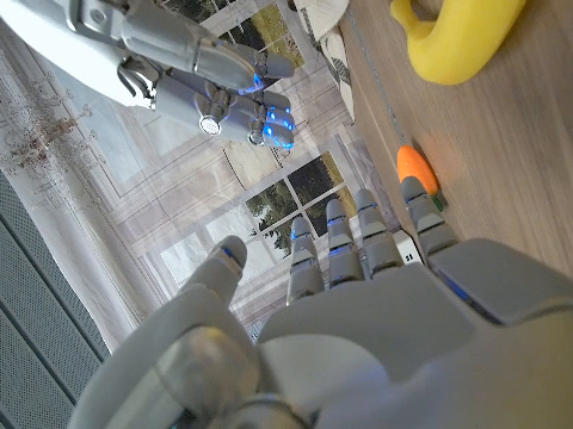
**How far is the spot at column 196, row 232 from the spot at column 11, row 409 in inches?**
44.3 inches.

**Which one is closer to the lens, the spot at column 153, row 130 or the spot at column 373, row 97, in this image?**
The spot at column 373, row 97.

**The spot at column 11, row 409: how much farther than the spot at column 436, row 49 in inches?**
36.8 inches.

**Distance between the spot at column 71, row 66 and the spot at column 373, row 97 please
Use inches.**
14.8 inches.

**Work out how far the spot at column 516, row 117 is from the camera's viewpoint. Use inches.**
6.3 inches.

